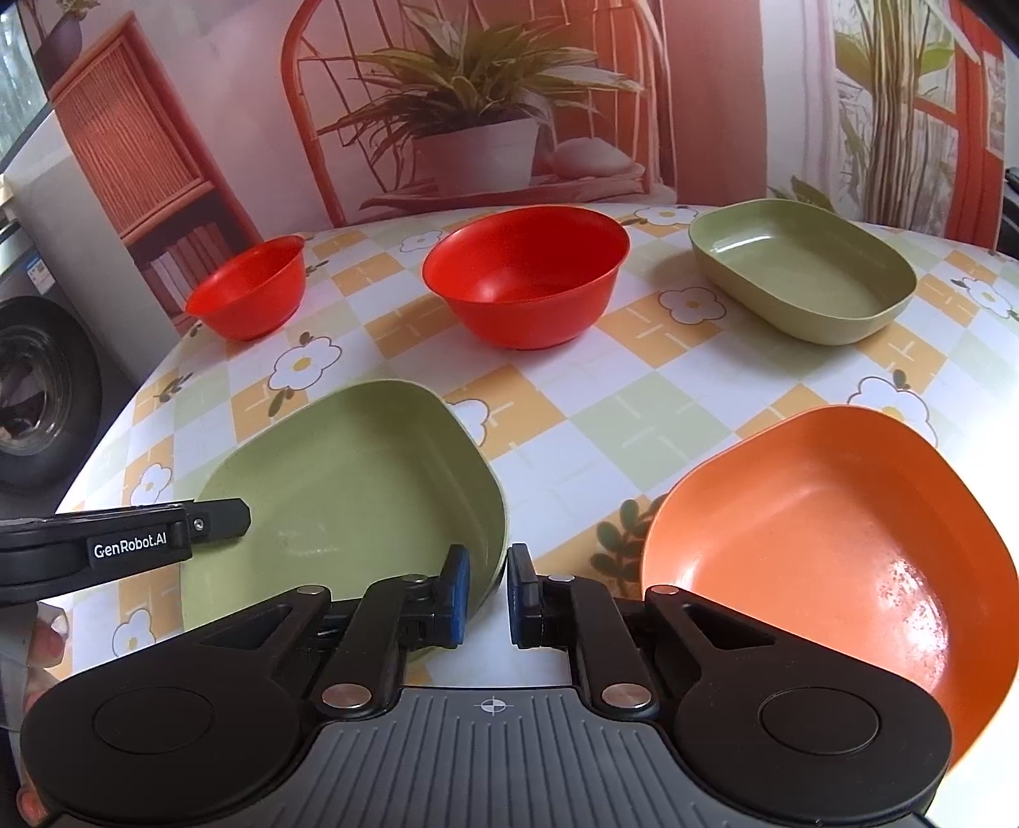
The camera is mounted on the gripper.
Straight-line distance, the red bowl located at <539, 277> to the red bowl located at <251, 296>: 21.1 centimeters.
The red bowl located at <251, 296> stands 5.0 centimeters high.
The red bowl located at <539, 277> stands 5.0 centimeters high.
